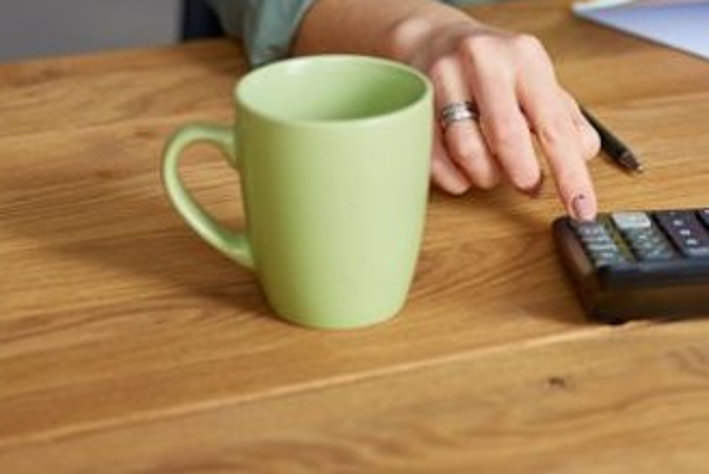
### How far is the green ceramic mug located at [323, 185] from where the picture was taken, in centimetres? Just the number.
112.6

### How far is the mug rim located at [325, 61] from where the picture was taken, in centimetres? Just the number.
117.5

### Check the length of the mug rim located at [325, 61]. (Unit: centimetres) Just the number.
7.9

